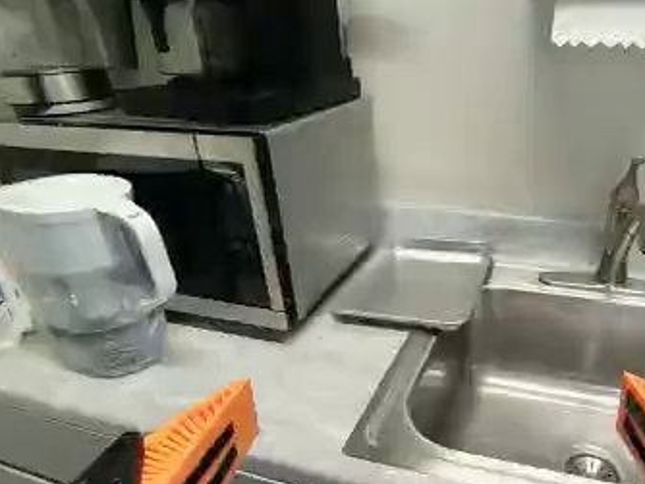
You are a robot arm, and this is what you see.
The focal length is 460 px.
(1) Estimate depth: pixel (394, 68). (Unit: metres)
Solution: roughly 0.897 m
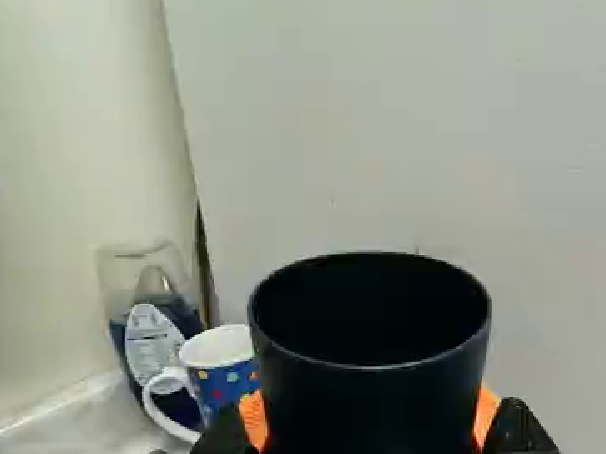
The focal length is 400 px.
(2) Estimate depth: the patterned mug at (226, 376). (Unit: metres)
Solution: roughly 0.368 m
